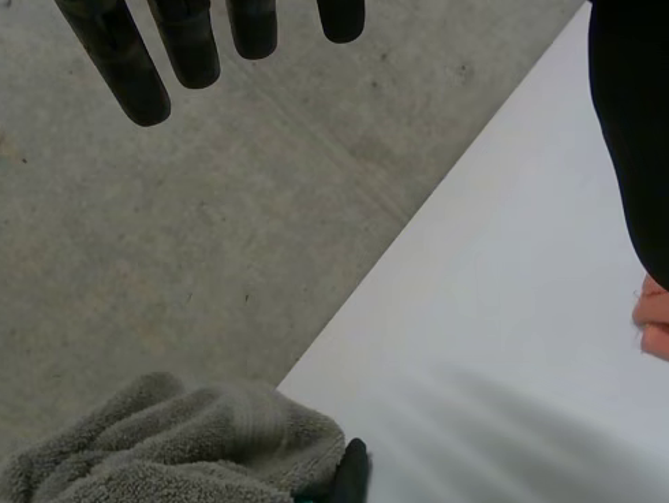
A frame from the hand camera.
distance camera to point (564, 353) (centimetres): 32.4
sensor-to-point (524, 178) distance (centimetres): 52.4
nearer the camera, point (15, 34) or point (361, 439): point (361, 439)
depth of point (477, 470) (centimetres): 31.4
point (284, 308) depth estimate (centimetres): 66.2
